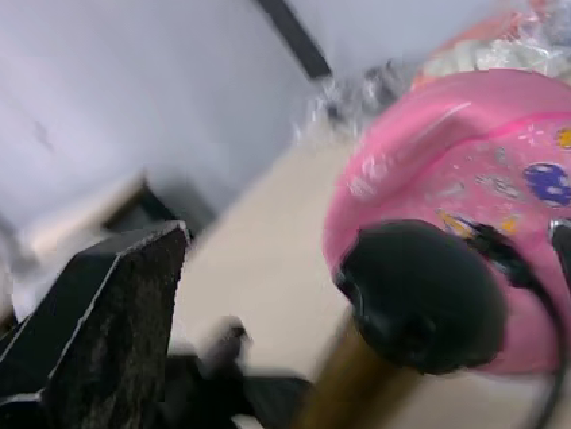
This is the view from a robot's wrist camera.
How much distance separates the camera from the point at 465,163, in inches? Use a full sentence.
In camera coordinates, the point at 465,163 has a depth of 10.6 inches.
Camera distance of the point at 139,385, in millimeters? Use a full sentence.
From the viewpoint of this photo, the point at 139,385 is 79 millimeters away.
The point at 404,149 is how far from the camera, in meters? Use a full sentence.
From the lens, the point at 404,149 is about 0.287 meters away.
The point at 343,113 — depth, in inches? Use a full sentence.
The point at 343,113 is at a depth of 32.0 inches.
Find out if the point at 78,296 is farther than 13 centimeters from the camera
no
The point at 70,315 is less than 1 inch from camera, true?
no
